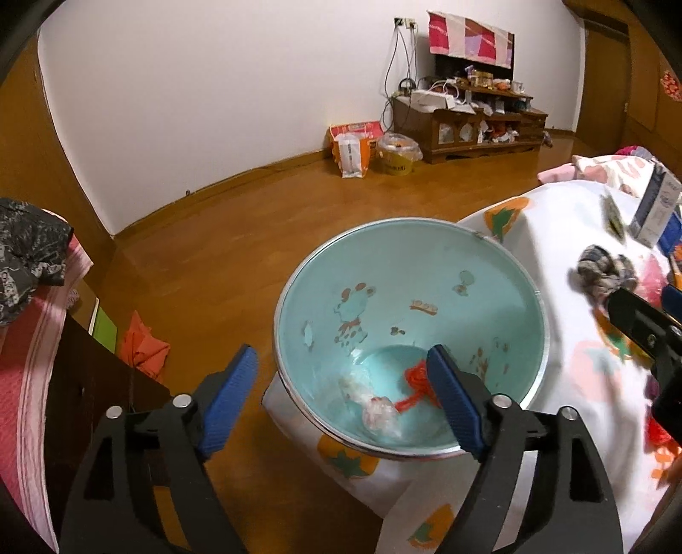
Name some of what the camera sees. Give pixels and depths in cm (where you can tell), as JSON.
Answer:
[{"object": "teal bin", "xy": [503, 256], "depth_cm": 21.7}, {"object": "red bag", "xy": [416, 379], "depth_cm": 34.1}, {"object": "clear bag", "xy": [380, 416]}]

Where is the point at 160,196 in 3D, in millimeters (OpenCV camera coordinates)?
(-1337, -618, 1540)

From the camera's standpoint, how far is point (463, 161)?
5.282 feet

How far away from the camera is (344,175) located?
156.1 cm

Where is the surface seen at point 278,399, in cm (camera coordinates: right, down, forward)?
(-9.7, 18.6, 37.2)

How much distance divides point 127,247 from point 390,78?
90.37 inches

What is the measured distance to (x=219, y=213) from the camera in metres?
1.502

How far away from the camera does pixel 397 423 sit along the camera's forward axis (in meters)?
0.292

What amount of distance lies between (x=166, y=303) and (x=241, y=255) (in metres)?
0.445

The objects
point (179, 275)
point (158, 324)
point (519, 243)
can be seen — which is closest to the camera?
point (519, 243)

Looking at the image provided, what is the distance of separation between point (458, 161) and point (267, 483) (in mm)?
2059

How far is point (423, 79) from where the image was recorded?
4.971ft

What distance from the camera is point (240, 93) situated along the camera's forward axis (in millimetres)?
1279

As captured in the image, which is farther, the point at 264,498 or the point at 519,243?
the point at 264,498

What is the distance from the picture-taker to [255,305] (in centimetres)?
100.7

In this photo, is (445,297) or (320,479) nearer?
(445,297)

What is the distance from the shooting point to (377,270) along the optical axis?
30.2 centimetres

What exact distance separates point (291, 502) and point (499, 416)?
2.535 feet
